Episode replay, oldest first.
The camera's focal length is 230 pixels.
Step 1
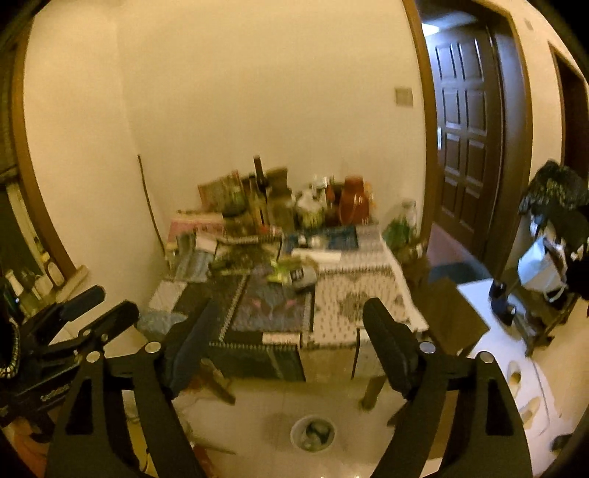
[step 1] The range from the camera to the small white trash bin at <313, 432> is 72.8 cm.
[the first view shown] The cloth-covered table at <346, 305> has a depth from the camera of 51.7 cm.
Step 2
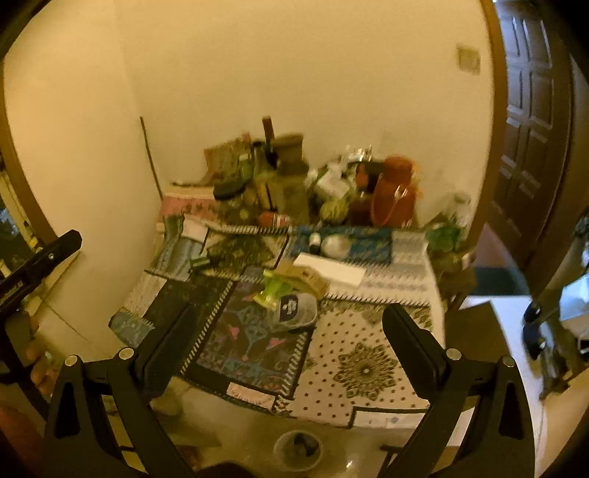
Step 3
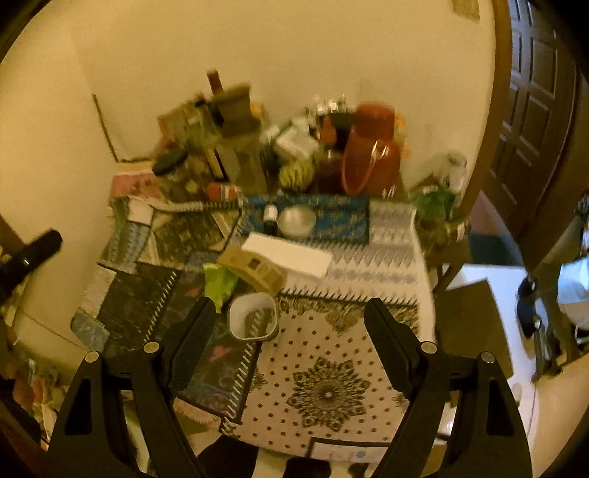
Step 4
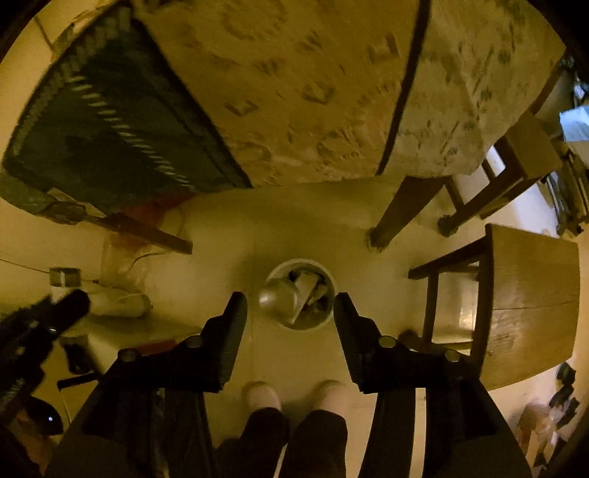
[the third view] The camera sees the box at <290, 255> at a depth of 37.1 cm.
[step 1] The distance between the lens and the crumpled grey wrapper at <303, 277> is 55.8 cm.
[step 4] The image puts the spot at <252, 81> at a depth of 10.7 cm.
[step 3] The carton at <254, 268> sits 33.8 cm from the camera.
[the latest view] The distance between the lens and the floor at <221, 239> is 77.7 cm.
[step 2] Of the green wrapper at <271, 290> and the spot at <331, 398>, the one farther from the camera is the green wrapper at <271, 290>.
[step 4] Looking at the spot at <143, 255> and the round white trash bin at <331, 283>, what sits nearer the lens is the round white trash bin at <331, 283>.
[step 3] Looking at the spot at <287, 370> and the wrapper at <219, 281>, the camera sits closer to the spot at <287, 370>.
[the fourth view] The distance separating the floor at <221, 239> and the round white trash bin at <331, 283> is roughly 43.2 cm.
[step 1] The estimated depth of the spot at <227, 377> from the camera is 60.5 cm.
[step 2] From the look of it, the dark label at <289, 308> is 37.6 cm from the camera.
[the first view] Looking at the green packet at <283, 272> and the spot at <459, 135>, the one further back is the spot at <459, 135>.
